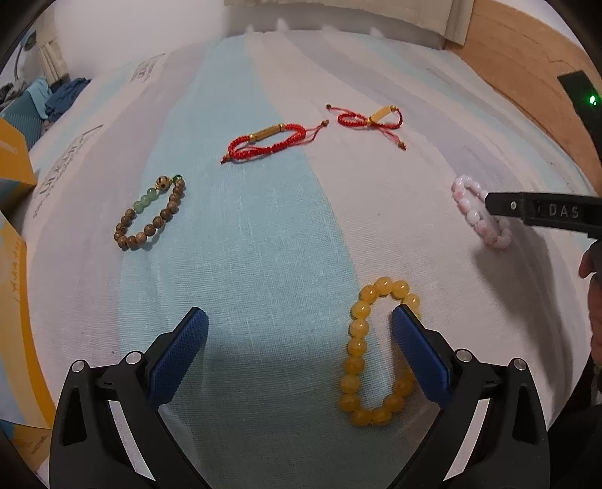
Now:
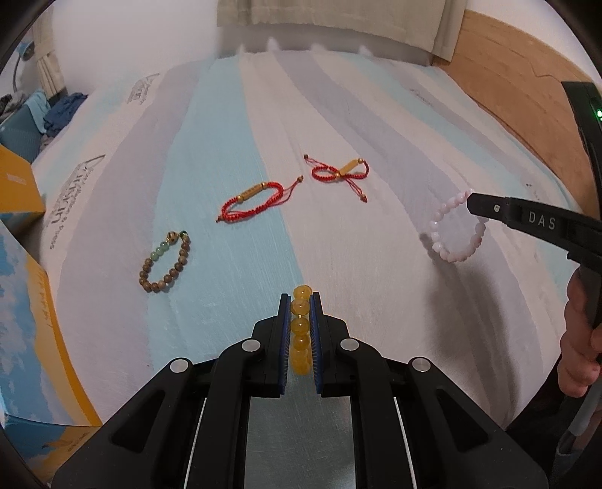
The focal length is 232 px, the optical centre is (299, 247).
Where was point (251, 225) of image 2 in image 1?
[267, 165]
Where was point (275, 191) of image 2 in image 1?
[296, 132]
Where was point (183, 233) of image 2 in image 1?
[177, 177]
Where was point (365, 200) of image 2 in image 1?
[404, 148]
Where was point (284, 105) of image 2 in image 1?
[298, 70]
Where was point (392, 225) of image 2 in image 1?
[438, 176]
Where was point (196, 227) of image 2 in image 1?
[195, 171]
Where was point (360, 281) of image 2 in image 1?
[414, 235]
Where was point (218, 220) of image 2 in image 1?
[224, 161]
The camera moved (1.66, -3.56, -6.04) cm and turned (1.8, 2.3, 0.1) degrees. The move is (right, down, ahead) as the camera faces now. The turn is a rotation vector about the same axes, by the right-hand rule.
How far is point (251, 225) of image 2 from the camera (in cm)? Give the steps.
In image 1: (267, 165)
Lens distortion: small
With the camera's turn undone = (267, 165) rotated by (-1.8, -2.3, -0.1) degrees = (258, 173)
Disparity in y = 173 - 225 = -52 px
Pixels from centre = 173 - 247 = -74 px
Depth = (focal length * move down - pixels from centre * move ahead) / disparity = (232 * (-3.56) - (-74) * (-6.04)) / (-52) = (-825.92 - 446.96) / (-52) = -1272.88 / (-52) = 24.5 cm
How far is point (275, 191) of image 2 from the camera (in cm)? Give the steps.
In image 1: (296, 132)
Lens distortion: too large to triangulate
Depth by eye ~ 26.7 cm
